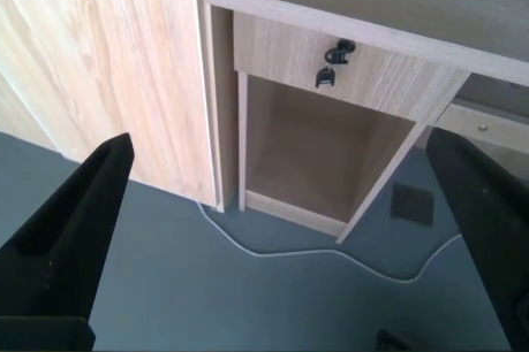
Q1. Determine the length of the locked drawer @ [387, 82]. Measure in millimetres. Format: JSON
A1. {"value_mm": 292}

Q2. Find the depth of the locked drawer @ [387, 82]. Measure in millimetres. Format: JSON
A2. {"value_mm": 489}

